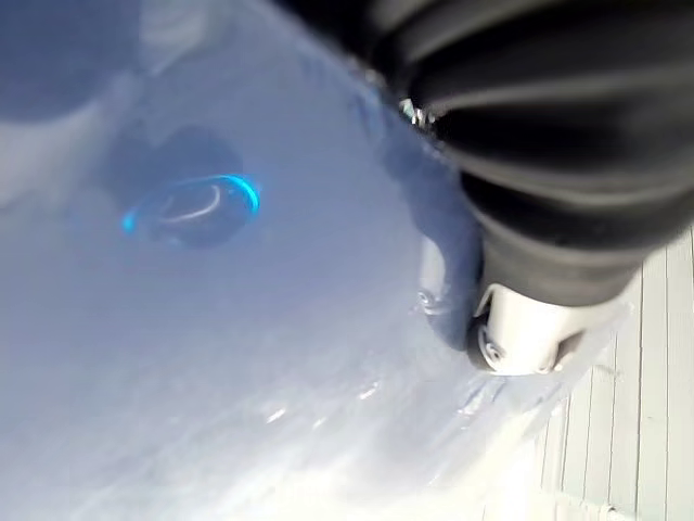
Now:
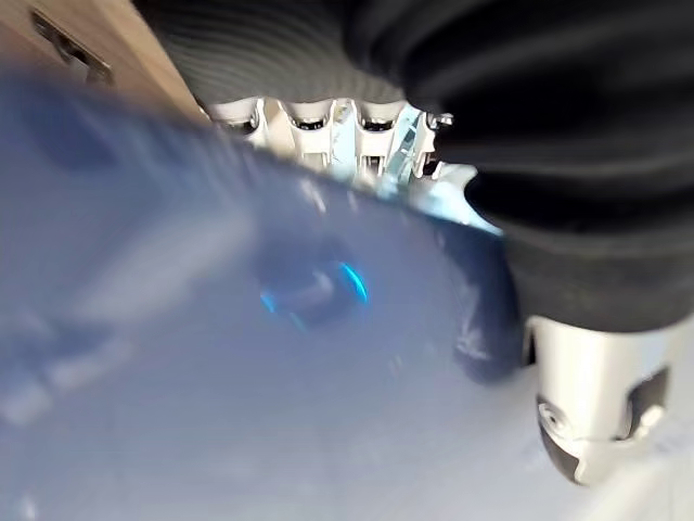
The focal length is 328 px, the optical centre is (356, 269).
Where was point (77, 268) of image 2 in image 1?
out of view
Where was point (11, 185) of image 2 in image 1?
out of view
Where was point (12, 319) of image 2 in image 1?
out of view
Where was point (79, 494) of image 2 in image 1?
out of view
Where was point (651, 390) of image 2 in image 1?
on the gripper
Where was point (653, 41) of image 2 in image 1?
on the gripper
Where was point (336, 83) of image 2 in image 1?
moved
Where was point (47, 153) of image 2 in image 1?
out of view
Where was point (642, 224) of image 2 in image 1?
on the gripper
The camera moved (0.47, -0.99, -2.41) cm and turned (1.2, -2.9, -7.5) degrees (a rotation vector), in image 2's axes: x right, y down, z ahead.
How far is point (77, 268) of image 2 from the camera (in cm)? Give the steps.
Same point in image 1: out of view, so can't triangulate
Depth by eye ≈ 8.3 cm
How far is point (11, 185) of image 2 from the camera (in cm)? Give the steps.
Same point in image 1: out of view, so can't triangulate
Depth by eye ≈ 7.8 cm
